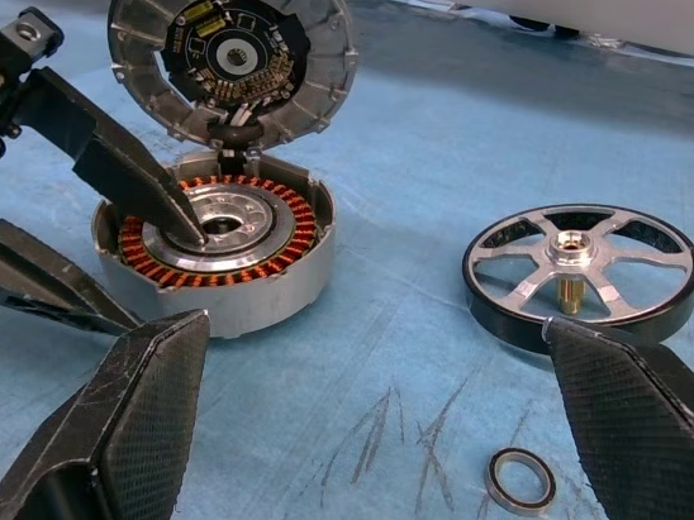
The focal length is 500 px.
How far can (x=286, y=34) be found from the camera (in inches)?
7.16

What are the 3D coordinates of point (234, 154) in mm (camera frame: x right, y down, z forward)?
(-48, -44, 210)

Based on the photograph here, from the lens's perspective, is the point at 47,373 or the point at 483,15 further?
the point at 483,15

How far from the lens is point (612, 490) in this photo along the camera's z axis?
0.081m

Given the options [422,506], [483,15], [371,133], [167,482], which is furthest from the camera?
[483,15]

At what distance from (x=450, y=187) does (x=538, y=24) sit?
390 millimetres

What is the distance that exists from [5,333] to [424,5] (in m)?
0.618

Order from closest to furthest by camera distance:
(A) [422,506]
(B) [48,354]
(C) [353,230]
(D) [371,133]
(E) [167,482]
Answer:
(E) [167,482]
(A) [422,506]
(B) [48,354]
(C) [353,230]
(D) [371,133]

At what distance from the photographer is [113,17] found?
0.551 feet

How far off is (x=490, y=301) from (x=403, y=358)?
39mm

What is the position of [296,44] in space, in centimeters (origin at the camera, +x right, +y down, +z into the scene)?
(-1.9, -7.9, 18.5)

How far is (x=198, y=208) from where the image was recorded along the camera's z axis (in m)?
0.196

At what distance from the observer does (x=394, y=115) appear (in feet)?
1.208

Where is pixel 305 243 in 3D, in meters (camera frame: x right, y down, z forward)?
(-0.016, -0.006, 0.194)

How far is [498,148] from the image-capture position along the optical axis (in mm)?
336

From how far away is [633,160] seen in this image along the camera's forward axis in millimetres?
338

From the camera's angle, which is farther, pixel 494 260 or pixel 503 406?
pixel 494 260

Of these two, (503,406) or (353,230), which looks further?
(353,230)

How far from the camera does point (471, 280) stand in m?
0.201

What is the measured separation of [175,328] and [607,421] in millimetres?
74

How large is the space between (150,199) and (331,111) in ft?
0.275

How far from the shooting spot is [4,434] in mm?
152

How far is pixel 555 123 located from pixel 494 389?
0.872 ft
